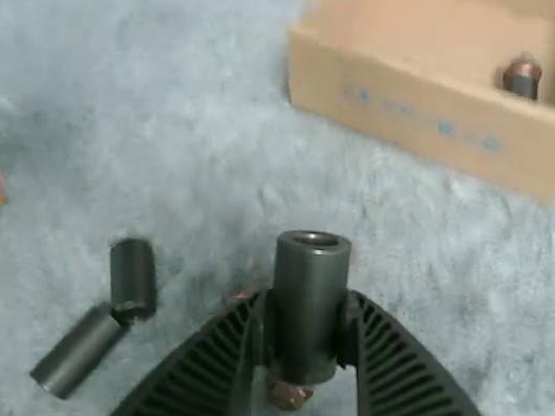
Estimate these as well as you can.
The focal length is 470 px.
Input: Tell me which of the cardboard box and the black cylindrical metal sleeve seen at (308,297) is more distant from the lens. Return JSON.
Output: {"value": "cardboard box"}
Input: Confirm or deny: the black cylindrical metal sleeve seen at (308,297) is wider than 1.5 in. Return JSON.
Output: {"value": false}
